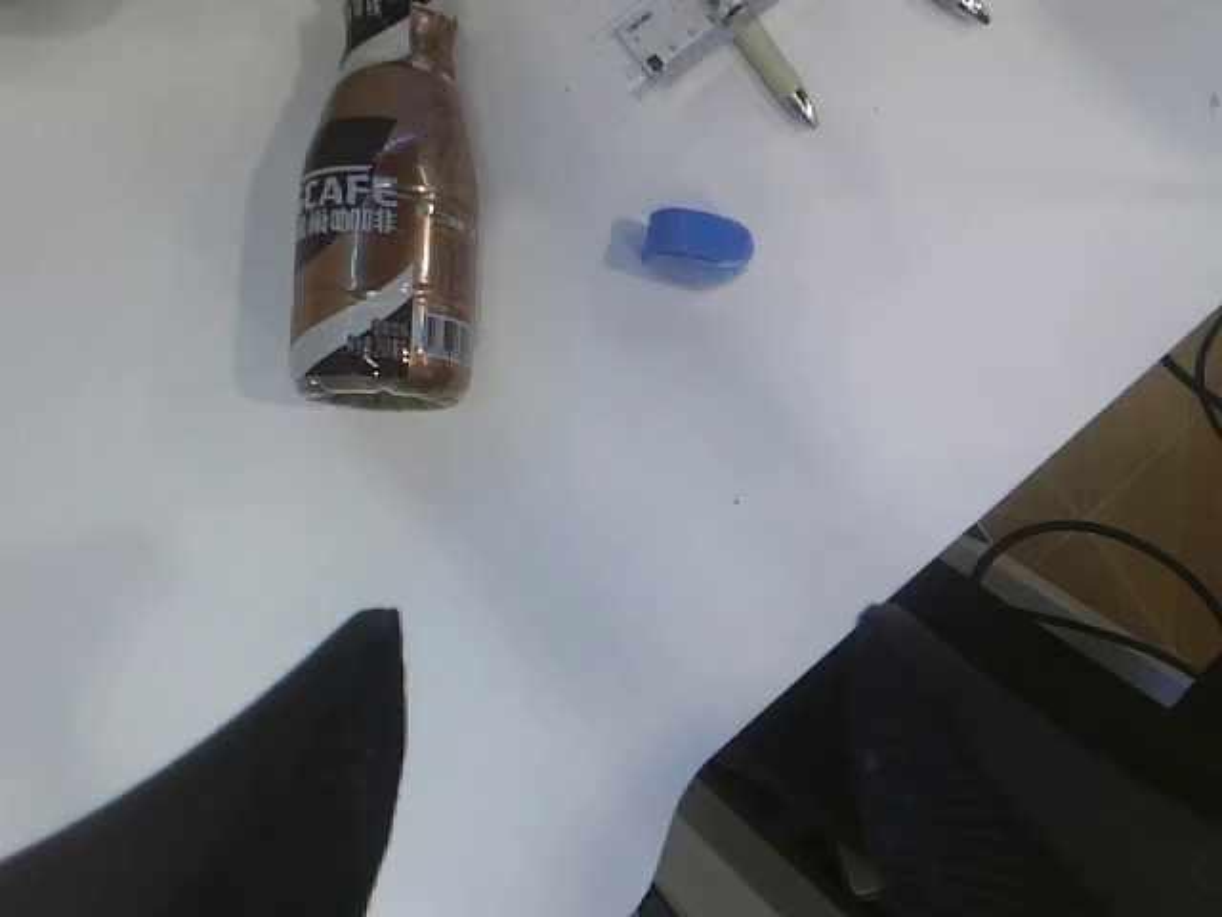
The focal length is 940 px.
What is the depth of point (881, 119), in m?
0.39
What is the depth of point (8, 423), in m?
0.32
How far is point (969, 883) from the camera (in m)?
0.09
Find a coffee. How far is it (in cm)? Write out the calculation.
Pixel: (382, 232)
Edge pixels: (298, 199), (477, 208)
Size in the image = √((477 − 298)² + (208 − 199)²) = 179 px
Real size ≈ 5.7 cm
Depth = focal length × real size ÷ size in the image = 940 × 5.7 ÷ 179 = 29.9 cm
